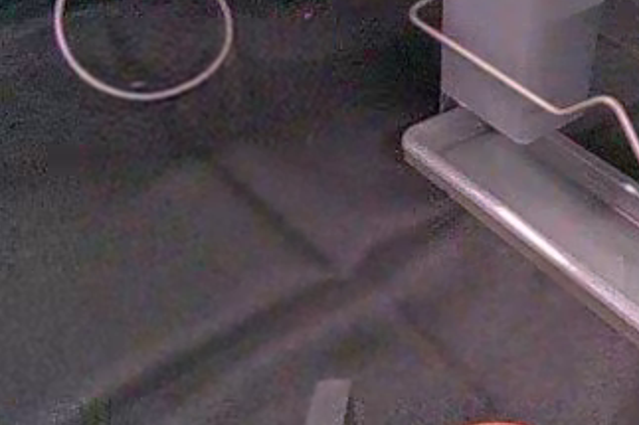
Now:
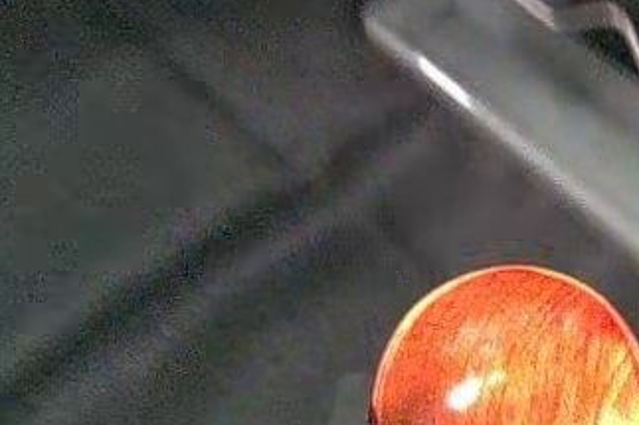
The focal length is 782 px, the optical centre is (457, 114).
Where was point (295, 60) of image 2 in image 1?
[341, 176]
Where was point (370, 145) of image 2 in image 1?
[404, 246]
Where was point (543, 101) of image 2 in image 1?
[566, 210]
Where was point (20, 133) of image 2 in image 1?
[94, 229]
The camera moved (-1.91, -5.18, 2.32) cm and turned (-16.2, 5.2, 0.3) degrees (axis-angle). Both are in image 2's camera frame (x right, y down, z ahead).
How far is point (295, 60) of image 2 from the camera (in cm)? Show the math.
Match in image 1: (341, 176)
Lens distortion: small
With the camera's turn undone = (341, 176) rotated by (16.2, -5.2, -0.3) degrees = (264, -48)
Disparity in y = -48 − 60 = -108 px
Pixels from centre = -48 − 114 = -162 px
Depth = (focal length × move down − pixels from centre × move ahead) ÷ disparity = (782 × (-5.18) − (-162) × 2.32) ÷ (-108) = (-4050.76 − (-375.84)) ÷ (-108) = -3674.92 ÷ (-108) = 34.0 cm
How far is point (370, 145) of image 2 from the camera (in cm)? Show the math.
Match in image 1: (404, 246)
Lens distortion: small
With the camera's turn undone = (404, 246) rotated by (16.2, -5.2, -0.3) degrees = (332, 24)
Disparity in y = 24 − 145 = -121 px
Pixels from centre = 24 − 114 = -90 px
Depth = (focal length × move down − pixels from centre × move ahead) ÷ disparity = (782 × (-5.18) − (-90) × 2.32) ÷ (-121) = (-4050.76 − (-208.8)) ÷ (-121) = -3841.96 ÷ (-121) = 31.8 cm
